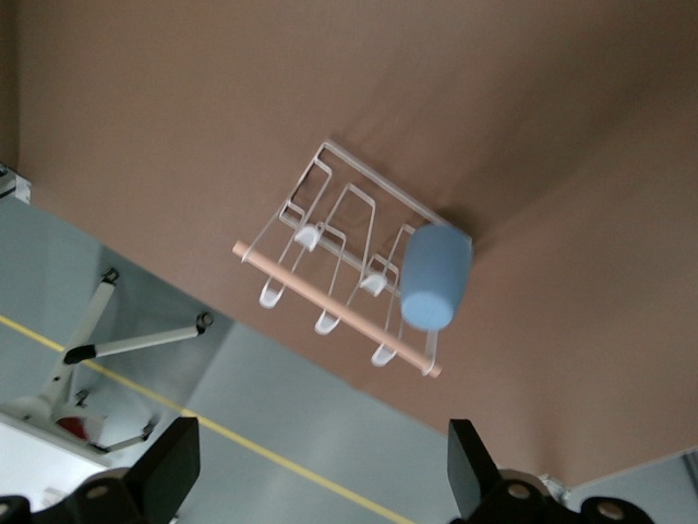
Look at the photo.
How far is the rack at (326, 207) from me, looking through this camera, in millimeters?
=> approximately 565 mm
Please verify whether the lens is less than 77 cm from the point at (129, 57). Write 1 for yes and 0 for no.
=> 1
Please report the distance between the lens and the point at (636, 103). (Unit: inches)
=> approximately 16.1 in
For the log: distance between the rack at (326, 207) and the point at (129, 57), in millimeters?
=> approximately 294 mm
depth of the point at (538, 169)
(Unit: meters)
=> approximately 0.471 m
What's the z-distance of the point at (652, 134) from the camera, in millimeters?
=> approximately 423 mm
